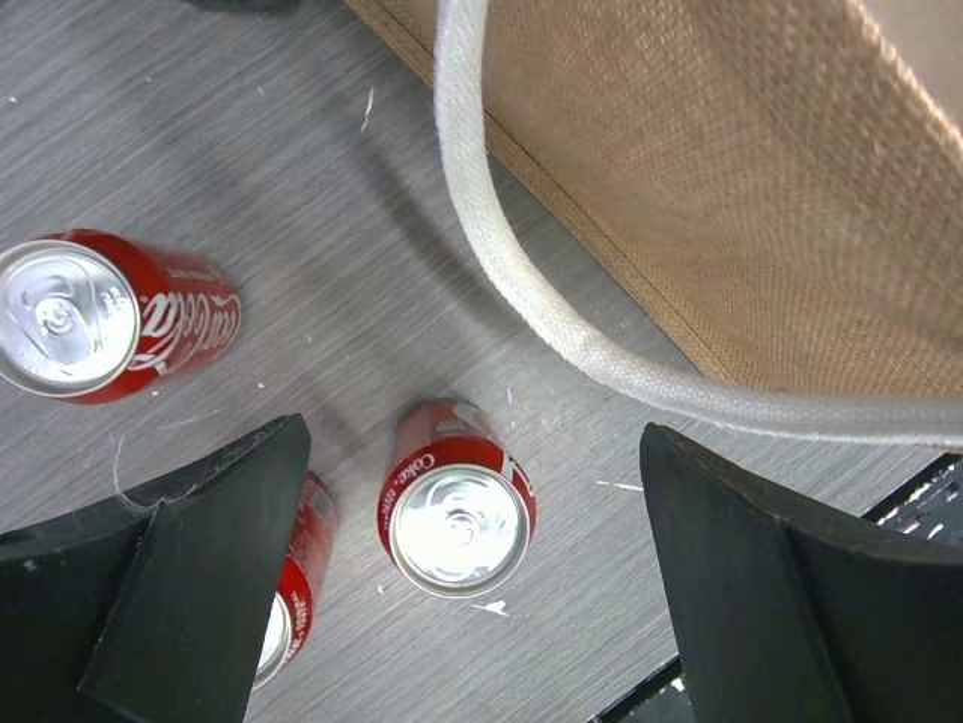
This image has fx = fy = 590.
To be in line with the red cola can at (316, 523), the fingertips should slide 7.6 centimeters left.
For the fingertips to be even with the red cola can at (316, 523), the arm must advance 3.7 centimeters.
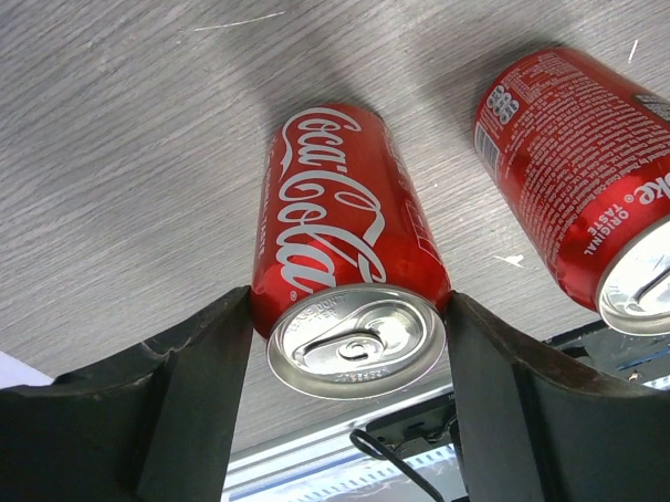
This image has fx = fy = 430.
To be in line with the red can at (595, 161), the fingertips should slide 7.4 centimeters right.
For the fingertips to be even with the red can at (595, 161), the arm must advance 1.8 centimeters.
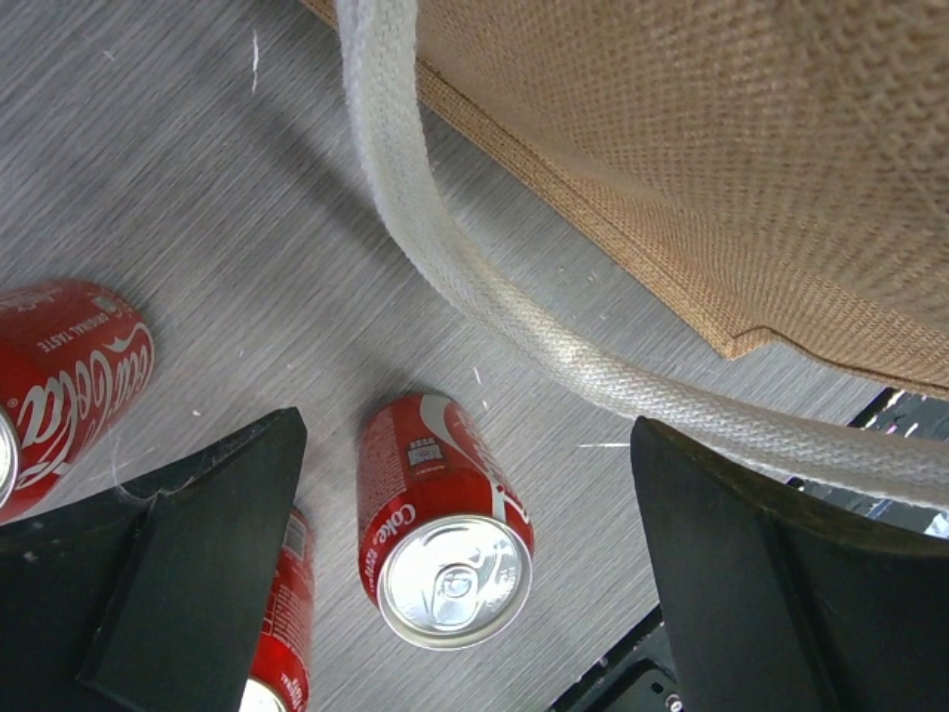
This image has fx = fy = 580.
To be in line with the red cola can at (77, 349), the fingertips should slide 13.0 centimeters left.
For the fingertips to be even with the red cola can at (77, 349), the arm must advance 4.1 centimeters.
